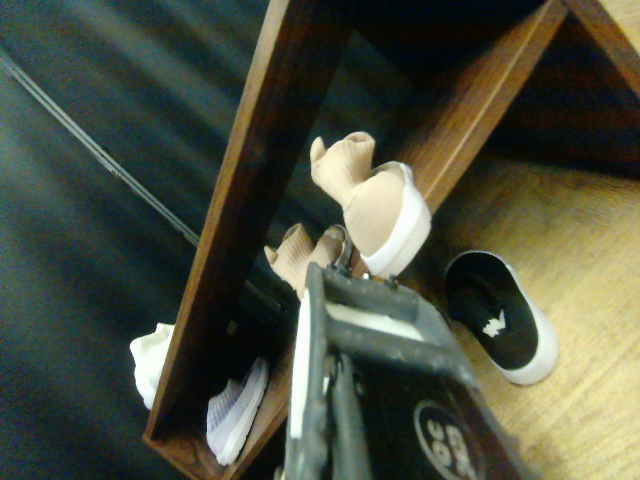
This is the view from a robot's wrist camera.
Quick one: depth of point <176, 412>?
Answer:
318 millimetres.
